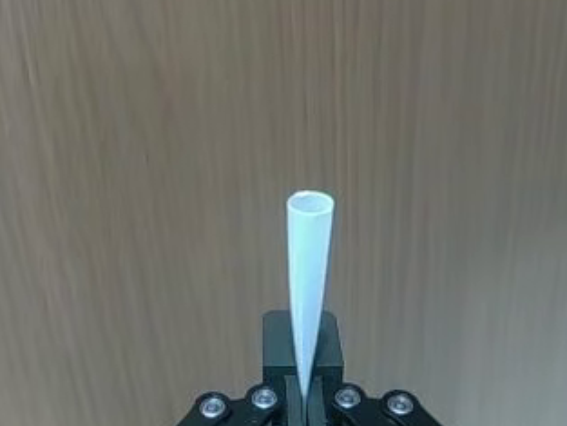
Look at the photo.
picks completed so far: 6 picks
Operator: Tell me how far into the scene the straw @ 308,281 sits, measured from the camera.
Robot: About 16.2 cm.
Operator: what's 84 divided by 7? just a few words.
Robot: 12
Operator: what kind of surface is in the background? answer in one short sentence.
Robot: it's a plain light brown surface with a wood grain look.
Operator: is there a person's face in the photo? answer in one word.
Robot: no
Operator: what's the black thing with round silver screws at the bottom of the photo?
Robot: a robot gripper
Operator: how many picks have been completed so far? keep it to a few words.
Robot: 6 picks
